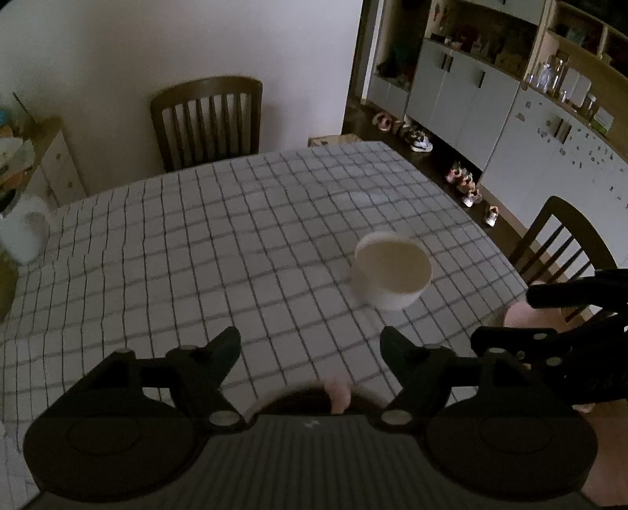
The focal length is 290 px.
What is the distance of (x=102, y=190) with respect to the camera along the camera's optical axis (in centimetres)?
109.2

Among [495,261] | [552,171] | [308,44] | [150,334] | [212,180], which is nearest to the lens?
[150,334]

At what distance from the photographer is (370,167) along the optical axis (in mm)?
657

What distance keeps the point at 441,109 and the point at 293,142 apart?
5.120ft

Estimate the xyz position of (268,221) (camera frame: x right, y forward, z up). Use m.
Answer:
(-0.075, 0.507, 0.070)

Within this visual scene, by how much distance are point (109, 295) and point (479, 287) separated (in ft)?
2.005

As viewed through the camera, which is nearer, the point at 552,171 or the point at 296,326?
the point at 296,326

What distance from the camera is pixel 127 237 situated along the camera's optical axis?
17.79 inches

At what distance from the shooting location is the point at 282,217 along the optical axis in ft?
1.688

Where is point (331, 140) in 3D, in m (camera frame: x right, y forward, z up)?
(0.101, 1.426, 0.620)

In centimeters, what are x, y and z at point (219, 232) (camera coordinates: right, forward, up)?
(-15.3, 47.6, 4.8)

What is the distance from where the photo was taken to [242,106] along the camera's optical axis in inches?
44.05

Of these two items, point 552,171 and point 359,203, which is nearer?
point 359,203

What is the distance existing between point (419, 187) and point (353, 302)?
0.367 meters

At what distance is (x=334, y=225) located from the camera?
1.692 ft

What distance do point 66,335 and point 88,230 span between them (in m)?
0.225

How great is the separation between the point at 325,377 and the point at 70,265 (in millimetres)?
470

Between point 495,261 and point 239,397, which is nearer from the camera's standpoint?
point 239,397

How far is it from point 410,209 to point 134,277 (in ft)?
1.725

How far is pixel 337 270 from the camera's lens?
0.452 meters

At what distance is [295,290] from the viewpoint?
421 mm

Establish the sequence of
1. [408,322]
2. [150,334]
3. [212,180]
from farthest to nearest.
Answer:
1. [212,180]
2. [408,322]
3. [150,334]

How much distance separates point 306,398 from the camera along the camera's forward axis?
0.275 meters
